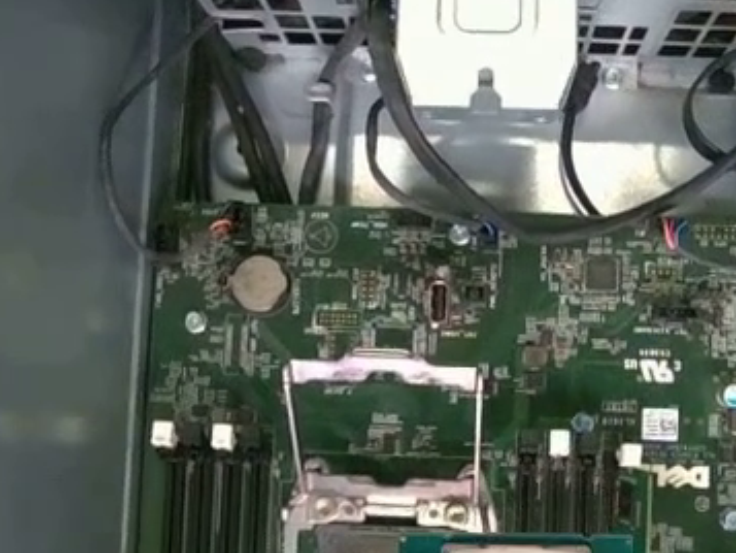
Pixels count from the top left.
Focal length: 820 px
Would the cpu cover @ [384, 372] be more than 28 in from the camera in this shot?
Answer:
no
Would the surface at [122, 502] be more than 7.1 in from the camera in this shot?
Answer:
yes
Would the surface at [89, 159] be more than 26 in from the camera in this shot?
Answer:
no
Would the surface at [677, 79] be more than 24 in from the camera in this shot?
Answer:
no
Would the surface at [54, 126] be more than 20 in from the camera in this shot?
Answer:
no
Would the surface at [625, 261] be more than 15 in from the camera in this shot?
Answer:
no
